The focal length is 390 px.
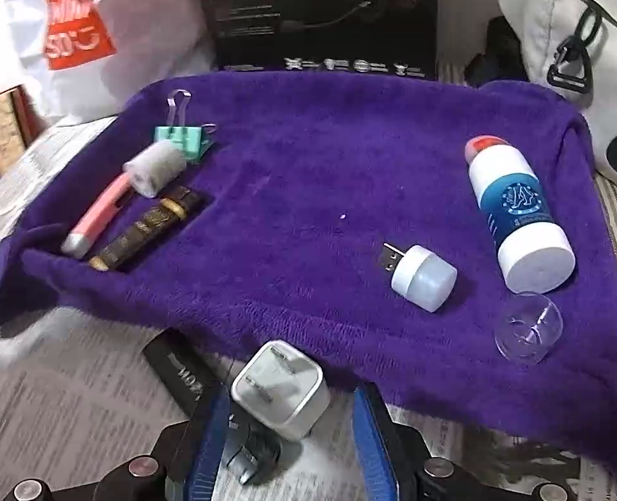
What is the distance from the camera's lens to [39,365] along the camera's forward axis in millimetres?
174

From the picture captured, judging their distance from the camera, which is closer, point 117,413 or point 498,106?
point 117,413

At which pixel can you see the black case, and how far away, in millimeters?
(180, 369), 154 millimeters

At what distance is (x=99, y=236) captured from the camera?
230 millimetres

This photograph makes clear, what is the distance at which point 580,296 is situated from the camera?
14.9cm

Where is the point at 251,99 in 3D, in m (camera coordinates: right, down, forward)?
(-0.043, -0.120, 0.293)

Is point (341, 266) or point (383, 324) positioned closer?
point (383, 324)

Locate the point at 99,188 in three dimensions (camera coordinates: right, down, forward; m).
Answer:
(-0.149, -0.048, 0.253)

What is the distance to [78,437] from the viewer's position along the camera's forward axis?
0.146 meters

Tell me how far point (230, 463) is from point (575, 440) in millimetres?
135

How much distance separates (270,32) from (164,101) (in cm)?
11.4

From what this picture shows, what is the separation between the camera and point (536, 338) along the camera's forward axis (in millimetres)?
150

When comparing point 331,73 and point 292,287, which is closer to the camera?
point 292,287

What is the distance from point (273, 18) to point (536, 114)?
231 millimetres

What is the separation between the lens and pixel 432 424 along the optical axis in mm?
138

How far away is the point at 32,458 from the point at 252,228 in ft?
0.564

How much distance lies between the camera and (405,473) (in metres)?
0.073

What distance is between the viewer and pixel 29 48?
0.988 feet
